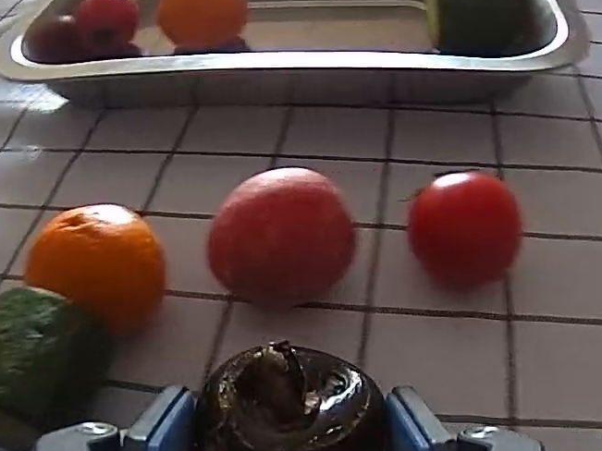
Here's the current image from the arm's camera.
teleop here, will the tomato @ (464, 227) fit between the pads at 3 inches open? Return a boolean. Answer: True
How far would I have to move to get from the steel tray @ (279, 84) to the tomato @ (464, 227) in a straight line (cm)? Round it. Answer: Approx. 11 centimeters
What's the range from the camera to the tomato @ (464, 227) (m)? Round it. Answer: Approx. 0.19 meters
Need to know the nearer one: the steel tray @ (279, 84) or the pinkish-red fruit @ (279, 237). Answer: The pinkish-red fruit
